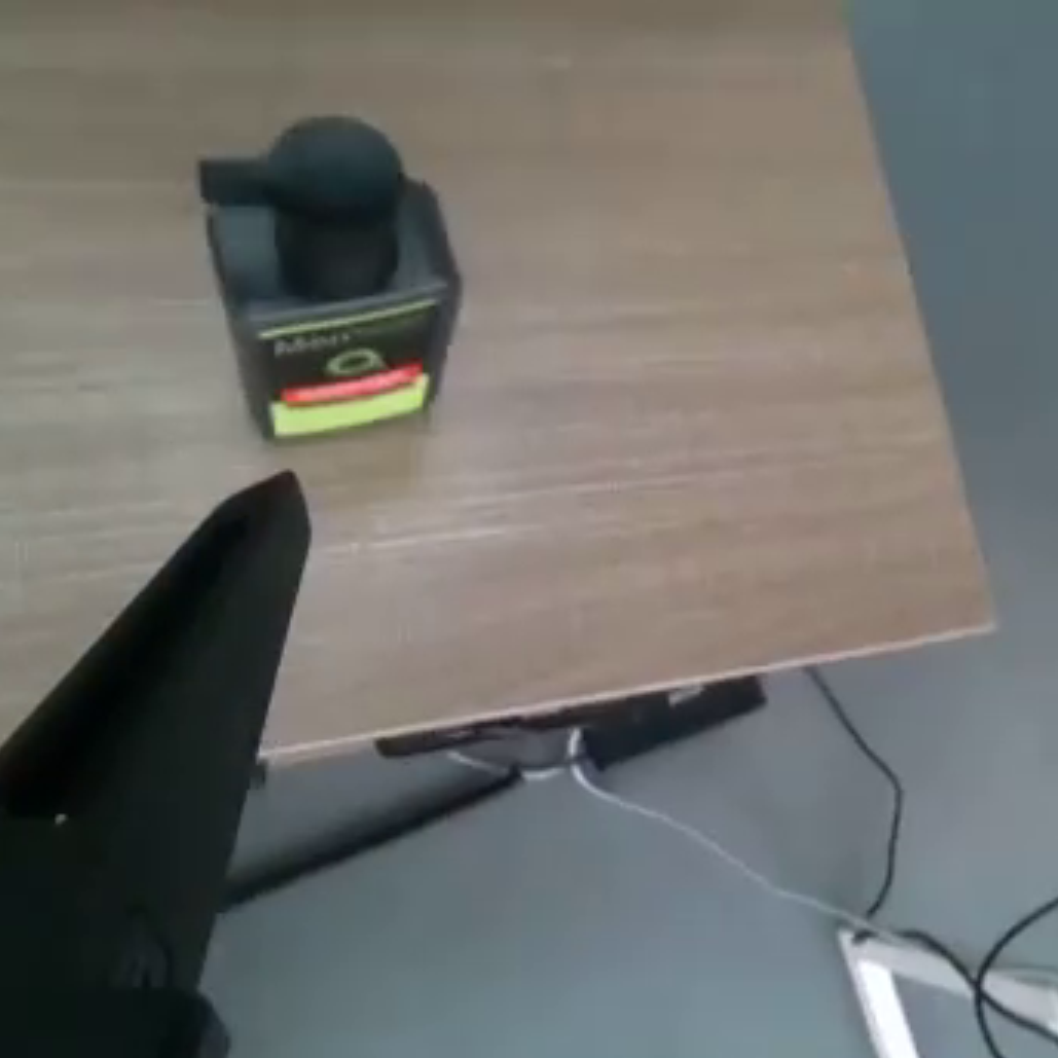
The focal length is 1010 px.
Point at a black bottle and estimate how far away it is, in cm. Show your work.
Location: (328, 235)
Opposite edges: (222, 300), (450, 244)
Size in pixels = √((450 - 222)² + (300 - 244)²) = 235 px
Physical size ≈ 6.4 cm
Depth = focal length · physical size / size in pixels = 1010 · 6.4 / 235 = 27.5 cm
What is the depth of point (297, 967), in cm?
102.4
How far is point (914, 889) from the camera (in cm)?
121.2
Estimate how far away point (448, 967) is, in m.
1.059
